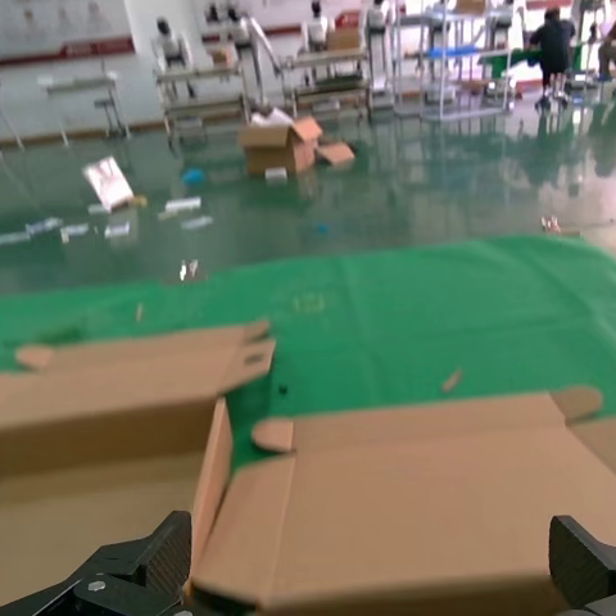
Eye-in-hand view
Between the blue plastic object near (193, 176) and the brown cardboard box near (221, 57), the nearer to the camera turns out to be the blue plastic object.
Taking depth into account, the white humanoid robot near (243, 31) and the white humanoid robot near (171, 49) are 0.92 meters apart.
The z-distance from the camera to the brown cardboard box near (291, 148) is 4.20 meters.
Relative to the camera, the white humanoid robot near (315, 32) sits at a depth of 5.98 meters.
